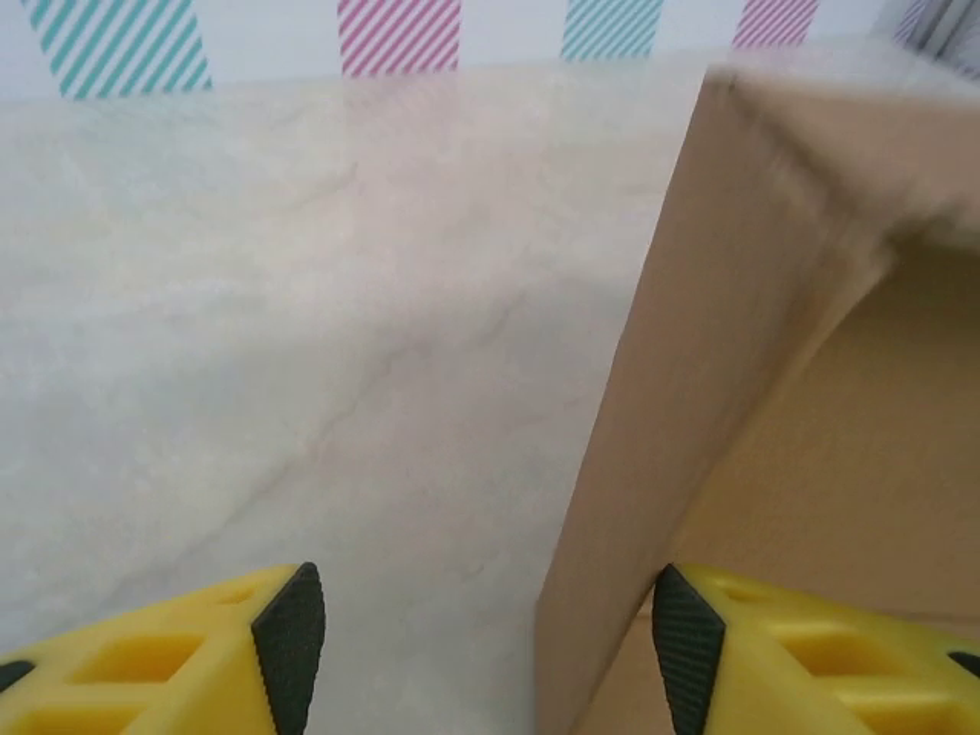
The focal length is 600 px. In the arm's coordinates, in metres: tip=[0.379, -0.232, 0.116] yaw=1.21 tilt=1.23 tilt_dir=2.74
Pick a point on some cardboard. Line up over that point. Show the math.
Cardboard: at (760, 378)
Spot straight below the gripper: below the picture
Offset right in the picture ~ 0.027 m
Offset up in the picture ~ 0.006 m
Picture right, in the arm's axes = (cos(yaw), sin(yaw)) = (cos(1.21), sin(1.21)) = (0.353, 0.936)
Picture up, in the arm's axes = (-sin(yaw), cos(yaw)) = (-0.936, 0.353)
Move = offset right * picture right + offset up * picture up = 0.027 * (0.353, 0.936) + 0.006 * (-0.936, 0.353) = (0.004, 0.027) m
Goal = tip + move = (0.379, -0.232) + (0.004, 0.027) = (0.383, -0.205) m
Distance to move = sqrt(0.004**2 + 0.027**2) = 0.027 m
Lined up to begin with (within 0.02 m)? 0.027 >= 0.02, so no
